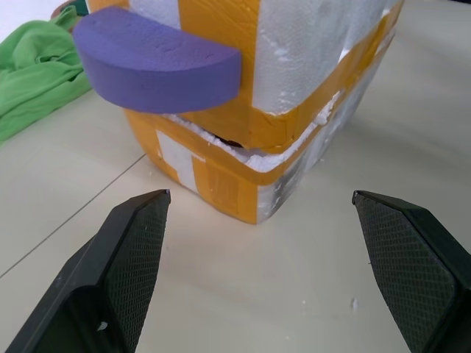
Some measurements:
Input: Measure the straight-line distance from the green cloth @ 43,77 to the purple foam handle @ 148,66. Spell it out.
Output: Thirty-five centimetres
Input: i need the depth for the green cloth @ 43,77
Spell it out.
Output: Thirty-nine centimetres
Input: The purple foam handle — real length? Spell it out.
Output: Eight centimetres
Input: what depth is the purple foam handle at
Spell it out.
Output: Twelve centimetres
